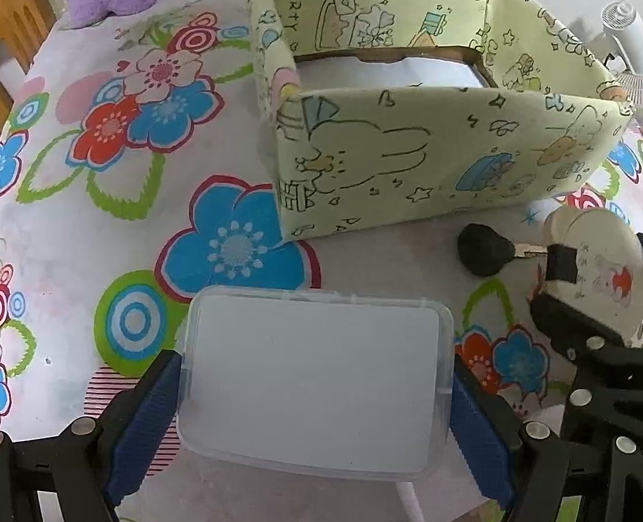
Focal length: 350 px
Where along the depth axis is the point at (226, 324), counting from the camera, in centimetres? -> 10.6 centimetres.
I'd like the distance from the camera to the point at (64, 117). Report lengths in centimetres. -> 21.6 centimetres.
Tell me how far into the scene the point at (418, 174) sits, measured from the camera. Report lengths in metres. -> 0.142 metres.
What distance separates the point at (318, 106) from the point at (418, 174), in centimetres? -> 6.1 centimetres.
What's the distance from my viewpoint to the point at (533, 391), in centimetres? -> 16.1 centimetres.
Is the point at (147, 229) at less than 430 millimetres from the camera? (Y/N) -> Y.
